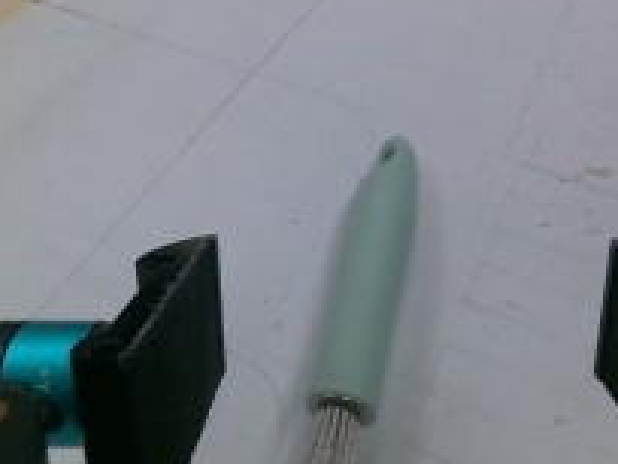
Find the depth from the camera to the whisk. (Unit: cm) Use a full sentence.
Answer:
The camera sees the whisk at a depth of 20.5 cm.
